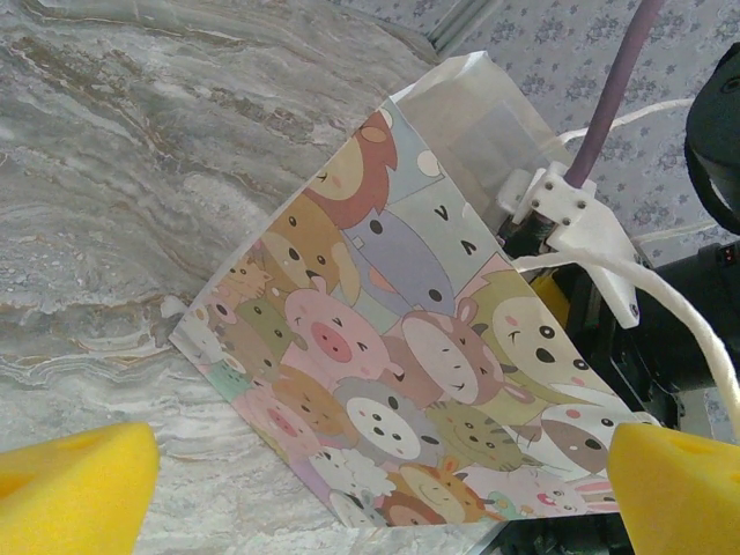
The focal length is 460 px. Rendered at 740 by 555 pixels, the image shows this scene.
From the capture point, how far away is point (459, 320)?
18.6 centimetres

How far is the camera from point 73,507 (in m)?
0.07

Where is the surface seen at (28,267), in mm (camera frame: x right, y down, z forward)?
(-232, -7, 300)

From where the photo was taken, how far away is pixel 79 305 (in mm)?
310

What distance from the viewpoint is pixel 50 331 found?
29.4 cm

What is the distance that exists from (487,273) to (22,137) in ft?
1.18

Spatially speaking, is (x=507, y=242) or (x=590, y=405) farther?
(x=507, y=242)

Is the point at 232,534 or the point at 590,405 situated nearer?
the point at 590,405

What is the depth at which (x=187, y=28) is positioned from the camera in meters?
0.48

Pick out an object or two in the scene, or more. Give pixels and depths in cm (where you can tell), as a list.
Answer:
- white cord handle [668, 291]
- paper bag [393, 382]: 23.0 cm
- marble bench [139, 150]: 38.5 cm

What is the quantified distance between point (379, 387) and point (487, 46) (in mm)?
798

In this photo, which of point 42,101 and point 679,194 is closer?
point 42,101

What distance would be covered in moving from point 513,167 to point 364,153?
132 millimetres

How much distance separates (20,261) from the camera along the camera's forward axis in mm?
299

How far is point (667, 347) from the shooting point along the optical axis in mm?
188

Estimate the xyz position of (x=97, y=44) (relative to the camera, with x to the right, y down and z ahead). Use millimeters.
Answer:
(-248, -209, 400)

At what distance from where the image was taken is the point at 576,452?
19.3cm

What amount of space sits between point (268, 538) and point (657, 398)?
0.28 metres
